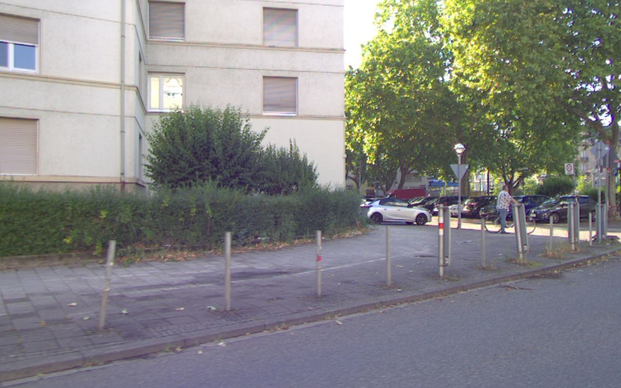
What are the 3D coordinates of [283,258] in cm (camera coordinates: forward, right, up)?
(1105, -58, -128)

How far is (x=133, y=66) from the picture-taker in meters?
18.3

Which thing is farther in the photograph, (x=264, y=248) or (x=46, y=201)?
(x=264, y=248)

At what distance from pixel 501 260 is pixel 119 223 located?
7746 millimetres

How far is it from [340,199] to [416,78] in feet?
106

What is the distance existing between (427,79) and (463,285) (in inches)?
1356

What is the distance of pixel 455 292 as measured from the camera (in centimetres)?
804

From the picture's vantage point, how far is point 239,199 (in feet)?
43.2

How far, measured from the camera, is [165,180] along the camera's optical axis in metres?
14.5

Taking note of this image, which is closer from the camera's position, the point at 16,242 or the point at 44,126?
the point at 16,242

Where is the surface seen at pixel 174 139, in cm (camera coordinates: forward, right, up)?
(1462, -382, 147)

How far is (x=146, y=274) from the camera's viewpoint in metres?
8.72

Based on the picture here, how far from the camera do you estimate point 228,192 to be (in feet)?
42.5

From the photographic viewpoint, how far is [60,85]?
16.2 metres

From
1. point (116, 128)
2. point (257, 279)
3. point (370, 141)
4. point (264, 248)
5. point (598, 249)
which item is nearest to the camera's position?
point (257, 279)

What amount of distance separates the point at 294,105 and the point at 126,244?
48.5ft

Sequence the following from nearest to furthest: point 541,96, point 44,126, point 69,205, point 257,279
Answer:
1. point 257,279
2. point 69,205
3. point 44,126
4. point 541,96

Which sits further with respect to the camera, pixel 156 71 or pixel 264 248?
pixel 156 71

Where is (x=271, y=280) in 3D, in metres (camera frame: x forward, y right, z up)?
(8.20, -0.62, -1.29)

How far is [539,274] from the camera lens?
31.9ft

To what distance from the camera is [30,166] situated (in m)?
15.9

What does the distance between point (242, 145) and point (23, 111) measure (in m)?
6.90

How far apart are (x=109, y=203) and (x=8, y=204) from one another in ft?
6.20
